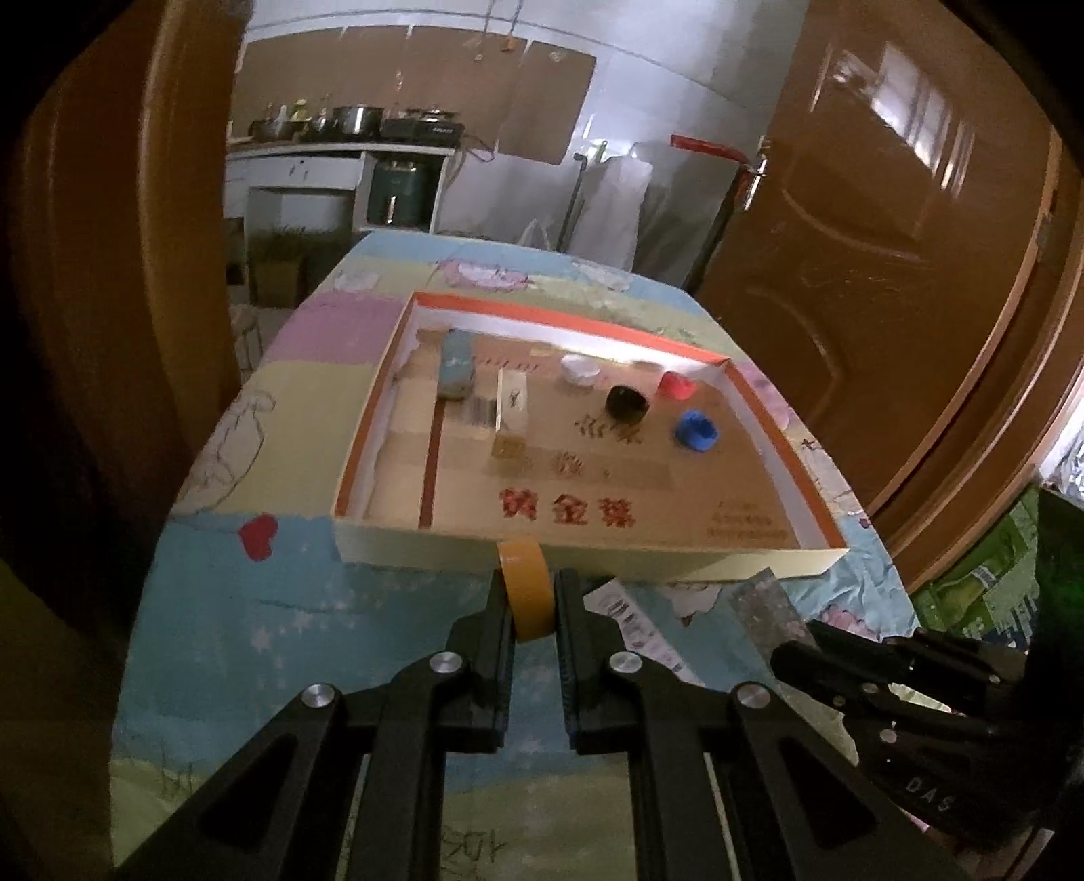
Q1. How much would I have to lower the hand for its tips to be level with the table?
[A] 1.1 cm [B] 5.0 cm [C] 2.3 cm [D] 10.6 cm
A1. B

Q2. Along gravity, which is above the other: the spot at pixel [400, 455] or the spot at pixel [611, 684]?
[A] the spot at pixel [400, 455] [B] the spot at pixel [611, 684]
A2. B

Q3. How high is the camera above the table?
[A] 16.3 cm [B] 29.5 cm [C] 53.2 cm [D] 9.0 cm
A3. A

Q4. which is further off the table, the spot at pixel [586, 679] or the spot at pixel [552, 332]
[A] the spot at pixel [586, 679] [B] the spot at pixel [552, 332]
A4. A

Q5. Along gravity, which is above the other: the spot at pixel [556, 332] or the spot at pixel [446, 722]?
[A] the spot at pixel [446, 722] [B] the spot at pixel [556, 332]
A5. A

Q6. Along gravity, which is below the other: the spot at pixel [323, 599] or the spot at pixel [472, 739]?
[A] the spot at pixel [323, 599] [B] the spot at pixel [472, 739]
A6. A

